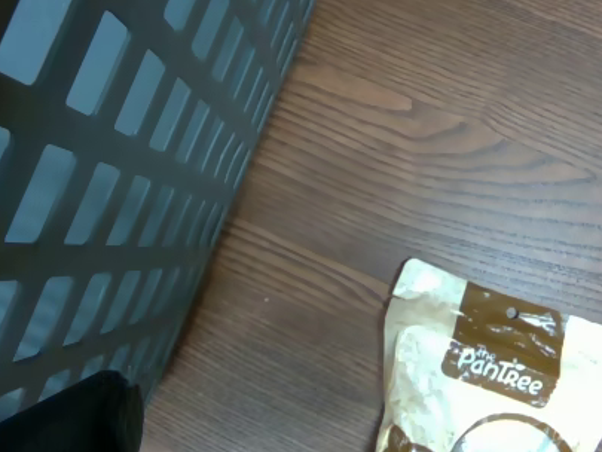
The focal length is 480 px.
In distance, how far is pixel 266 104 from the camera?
0.31 m

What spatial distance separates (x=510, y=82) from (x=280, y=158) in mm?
167

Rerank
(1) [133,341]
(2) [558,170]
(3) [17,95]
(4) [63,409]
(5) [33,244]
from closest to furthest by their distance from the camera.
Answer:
(4) [63,409], (3) [17,95], (5) [33,244], (1) [133,341], (2) [558,170]

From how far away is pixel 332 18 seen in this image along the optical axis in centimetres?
34.1

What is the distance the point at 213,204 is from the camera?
0.29 meters

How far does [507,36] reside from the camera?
1.041 ft

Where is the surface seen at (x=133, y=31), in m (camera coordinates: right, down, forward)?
(-0.049, -0.058, 0.152)

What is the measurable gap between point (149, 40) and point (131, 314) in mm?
131

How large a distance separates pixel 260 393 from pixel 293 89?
209mm

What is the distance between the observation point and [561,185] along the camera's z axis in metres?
0.30

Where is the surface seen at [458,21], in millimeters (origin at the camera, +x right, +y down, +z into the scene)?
(110, -142, 324)

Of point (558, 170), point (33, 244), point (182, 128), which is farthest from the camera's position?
point (558, 170)

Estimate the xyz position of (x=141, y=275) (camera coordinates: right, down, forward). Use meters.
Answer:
(-0.072, 0.023, 0.232)

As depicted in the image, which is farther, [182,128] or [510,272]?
[510,272]

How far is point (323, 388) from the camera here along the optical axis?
32.2 centimetres

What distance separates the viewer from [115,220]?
18.8 centimetres

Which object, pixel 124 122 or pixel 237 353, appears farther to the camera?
pixel 237 353

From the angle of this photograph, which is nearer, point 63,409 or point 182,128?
point 63,409

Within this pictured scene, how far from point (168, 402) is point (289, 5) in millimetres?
266

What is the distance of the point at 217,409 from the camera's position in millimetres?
334

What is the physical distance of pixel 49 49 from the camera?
12.5 cm

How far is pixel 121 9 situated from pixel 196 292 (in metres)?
0.22

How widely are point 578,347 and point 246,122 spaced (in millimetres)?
249
